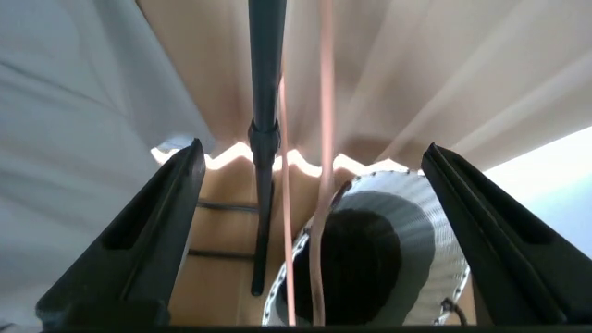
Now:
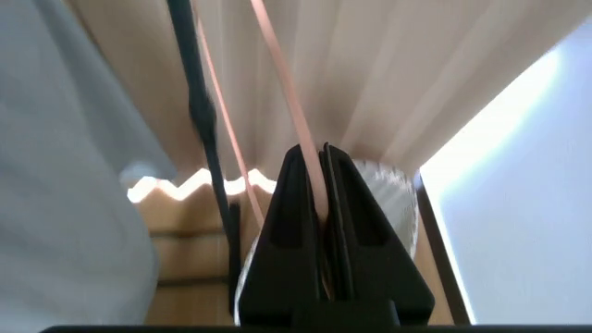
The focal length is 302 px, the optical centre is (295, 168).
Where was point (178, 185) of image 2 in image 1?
[214, 156]
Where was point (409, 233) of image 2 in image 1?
[456, 264]
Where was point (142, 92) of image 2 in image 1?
[189, 64]
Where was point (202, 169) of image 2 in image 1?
[239, 143]
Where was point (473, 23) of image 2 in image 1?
out of view
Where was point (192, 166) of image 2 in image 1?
[230, 139]
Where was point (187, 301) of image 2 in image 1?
[212, 272]
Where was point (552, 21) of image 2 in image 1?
out of view
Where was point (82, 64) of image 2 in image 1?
[128, 41]
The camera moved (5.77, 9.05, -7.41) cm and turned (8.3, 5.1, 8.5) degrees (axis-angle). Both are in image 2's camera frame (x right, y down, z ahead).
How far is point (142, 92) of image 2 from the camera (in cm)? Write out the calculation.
Same point in image 1: (189, 64)
Lens distortion: small
Corrected for the turn = (189, 64) rotated by (-8.3, -5.1, -8.5) degrees = (151, 126)
Shift in y = 126 - 92 = 34 px
Pixels from centre = 126 - 168 = -42 px
Depth = (focal length · move down - pixels from centre · move ahead) / shift = (302 · 9.05 - (-42) · (-7.41)) / 34 = (2733.1 - 311.22) / 34 = 2421.88 / 34 = 71.2 cm
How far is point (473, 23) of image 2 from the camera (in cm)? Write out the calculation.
Same point in image 1: out of view, so can't triangulate
Depth ≈ 63.6 cm
